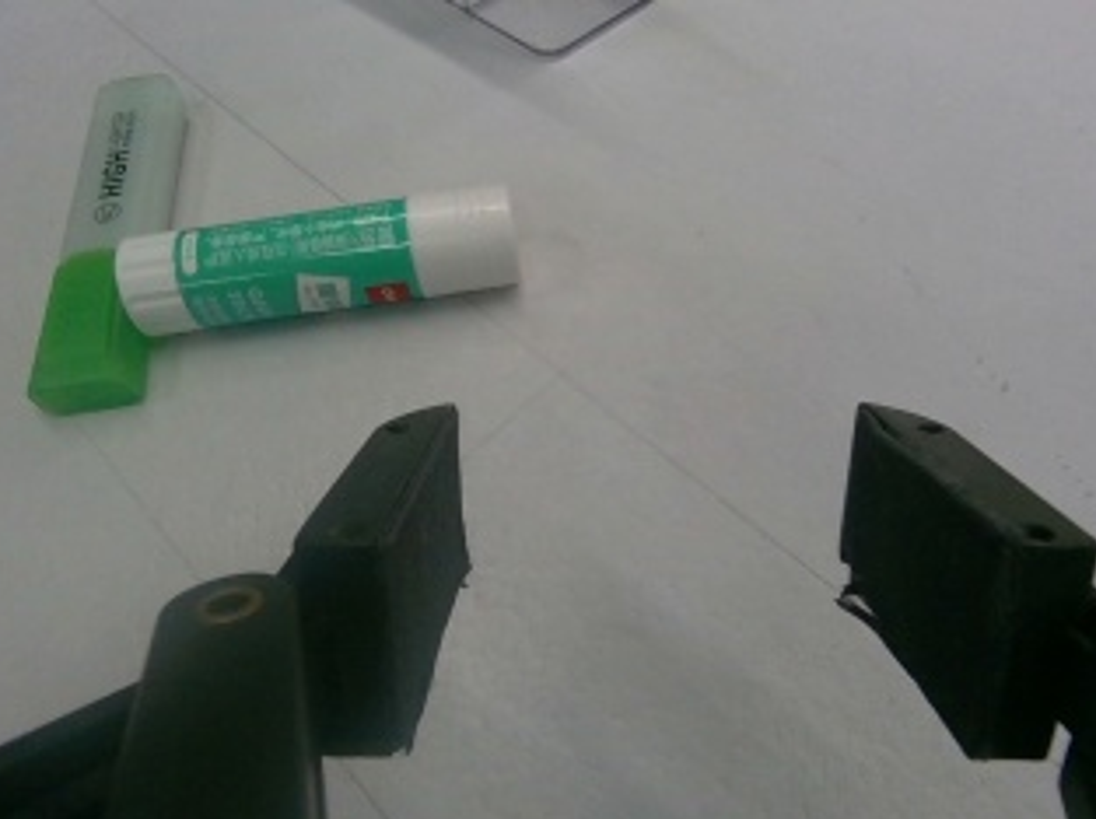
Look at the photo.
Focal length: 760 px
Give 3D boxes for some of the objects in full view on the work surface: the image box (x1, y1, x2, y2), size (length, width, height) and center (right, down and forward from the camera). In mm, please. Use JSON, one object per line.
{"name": "green white glue stick", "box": [116, 189, 518, 336], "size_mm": [94, 20, 26], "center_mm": [-55, -33, 196]}

